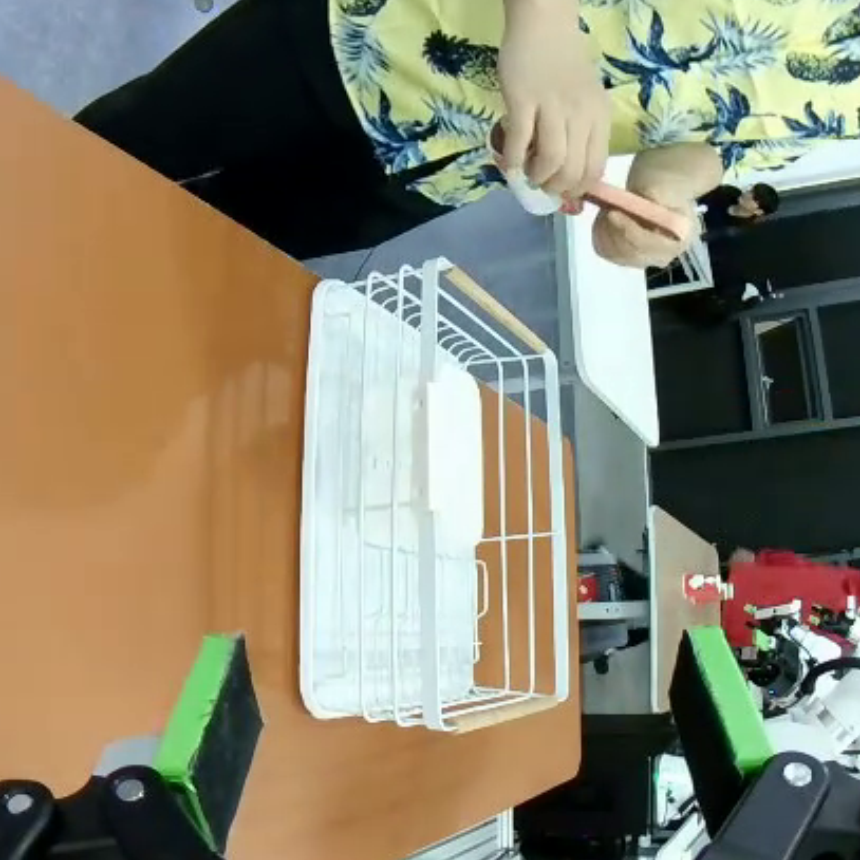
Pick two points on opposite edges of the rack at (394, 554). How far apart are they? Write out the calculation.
Physical span ≈ 39.6 cm
Edges: (435, 260), (435, 727)
Apparent span = 727 − 260 = 467 px
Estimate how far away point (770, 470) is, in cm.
501.2
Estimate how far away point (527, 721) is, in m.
1.05
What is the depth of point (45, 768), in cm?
40.5
